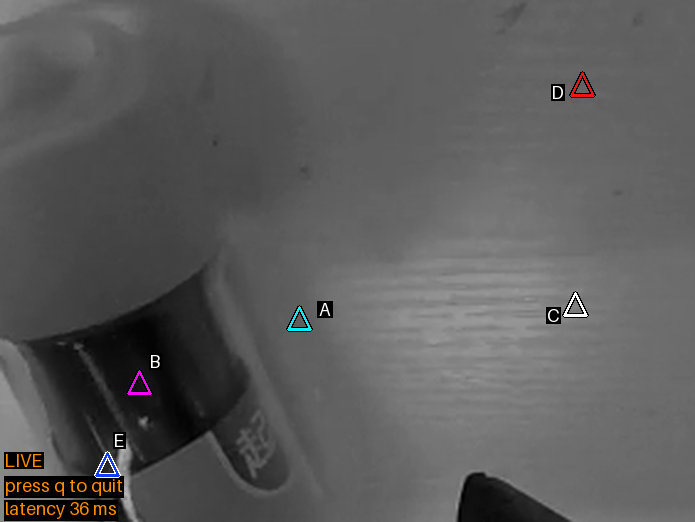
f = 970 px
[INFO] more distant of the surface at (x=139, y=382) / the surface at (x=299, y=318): surface at (x=299, y=318)
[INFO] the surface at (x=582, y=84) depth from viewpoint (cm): 18
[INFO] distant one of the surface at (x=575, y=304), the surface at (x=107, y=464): surface at (x=575, y=304)
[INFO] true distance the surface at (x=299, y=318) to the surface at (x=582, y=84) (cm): 7
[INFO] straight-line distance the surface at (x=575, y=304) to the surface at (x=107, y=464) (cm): 9
